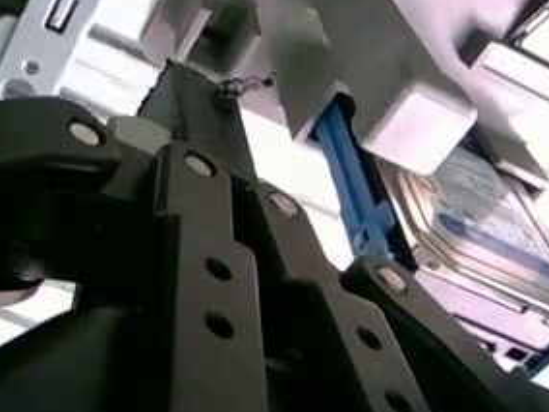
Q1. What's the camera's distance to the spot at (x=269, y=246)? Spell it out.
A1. one hundred sixteen millimetres

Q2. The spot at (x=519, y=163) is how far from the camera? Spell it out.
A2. three hundred ninety-four millimetres

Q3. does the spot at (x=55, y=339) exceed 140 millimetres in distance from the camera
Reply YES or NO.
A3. NO

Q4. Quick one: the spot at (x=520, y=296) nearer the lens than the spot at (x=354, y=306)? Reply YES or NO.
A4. NO

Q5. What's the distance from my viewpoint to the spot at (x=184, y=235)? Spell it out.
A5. ninety-seven millimetres

